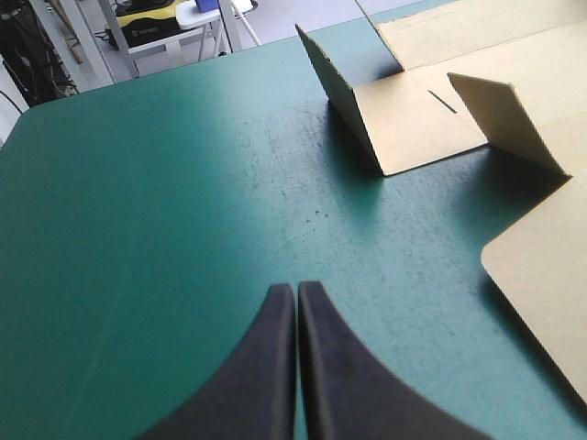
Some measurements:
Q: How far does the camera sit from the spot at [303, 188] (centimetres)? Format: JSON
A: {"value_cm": 43.5}
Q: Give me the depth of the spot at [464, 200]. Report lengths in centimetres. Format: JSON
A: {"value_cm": 38.3}
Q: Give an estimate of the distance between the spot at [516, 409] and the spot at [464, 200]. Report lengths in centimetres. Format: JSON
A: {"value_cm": 17.5}
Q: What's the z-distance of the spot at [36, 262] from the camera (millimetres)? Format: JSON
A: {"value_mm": 425}
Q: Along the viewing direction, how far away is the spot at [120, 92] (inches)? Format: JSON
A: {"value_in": 27.5}
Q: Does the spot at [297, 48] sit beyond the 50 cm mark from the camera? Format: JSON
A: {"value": true}
